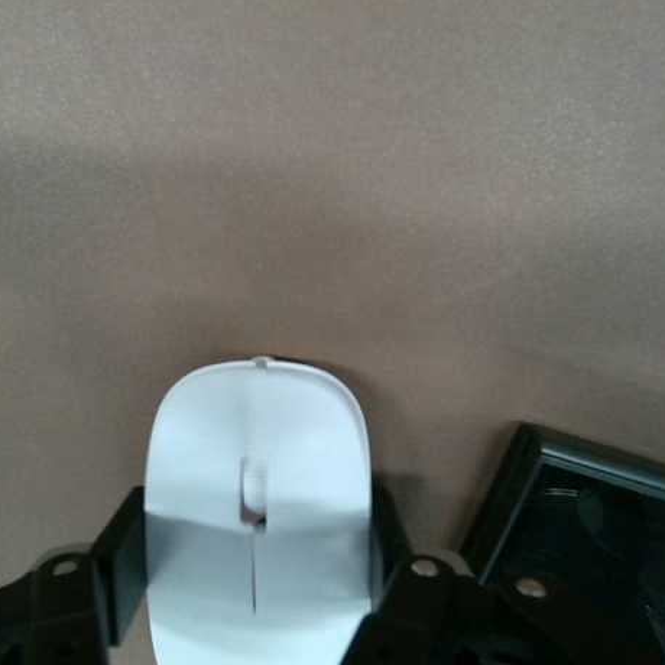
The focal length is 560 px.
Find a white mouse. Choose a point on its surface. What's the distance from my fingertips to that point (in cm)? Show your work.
Where the fingertips would meet: at (260, 536), depth ≈ 16.4 cm
White mouse: at (259, 458), depth ≈ 12.9 cm
Ahead = object depth − fingertip depth = 12.9 − 16.4 = -3.5 cm
Right of the fingertips ≈ 0.2 cm
Down from the fingertips ≈ -3.1 cm
Straight-line distance = √(ahead² + right² + down²) = √((-3.5)² + 0.2² + (-3.1)²) = 4.7 cm
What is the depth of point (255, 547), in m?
0.131
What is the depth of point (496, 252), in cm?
13.1
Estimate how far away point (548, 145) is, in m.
0.124
